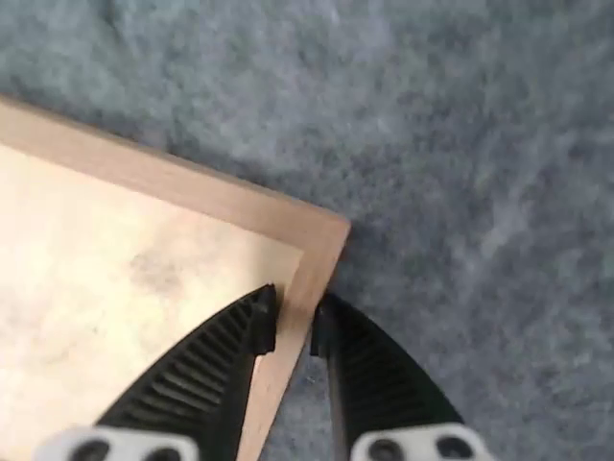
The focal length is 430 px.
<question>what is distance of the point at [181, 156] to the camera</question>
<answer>12.0 cm</answer>
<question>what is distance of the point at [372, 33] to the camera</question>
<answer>10.9 cm</answer>
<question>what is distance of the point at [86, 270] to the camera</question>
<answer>12.4 cm</answer>
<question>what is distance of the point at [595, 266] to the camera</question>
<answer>12.6 cm</answer>
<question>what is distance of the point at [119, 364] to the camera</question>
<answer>13.4 cm</answer>
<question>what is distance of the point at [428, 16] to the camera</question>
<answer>10.7 cm</answer>
